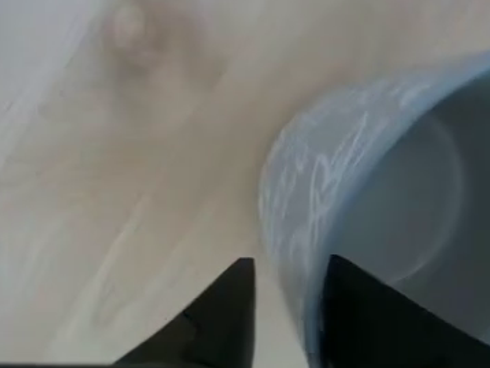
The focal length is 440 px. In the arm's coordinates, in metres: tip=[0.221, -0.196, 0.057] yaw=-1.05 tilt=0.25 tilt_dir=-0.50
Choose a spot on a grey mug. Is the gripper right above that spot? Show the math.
Grey mug: pixel (479, 208)
Where the gripper would land: (227, 212)
Offset right in the image ≈ 0.089 m
Offset up in the image ≈ 0.003 m
Image right, in the arm's axes = (cos(yaw), sin(yaw)) = (cos(-1.05), sin(-1.05)) = (0.498, -0.867)
Image up, in the arm's axes = (-sin(yaw), cos(yaw)) = (0.867, 0.498)
Move = offset right × image right + offset up × image up = 0.089 × (0.498, -0.867) + 0.003 × (0.867, 0.498) = (0.047, -0.076) m
New position = tip + move = (0.221, -0.196) + (0.047, -0.076) = (0.268, -0.272) m
Length of the move = √(0.047² + (-0.076)²) = 0.089 m
Lined up (within 0.02 m)? 0.089 ≥ 0.02, so no
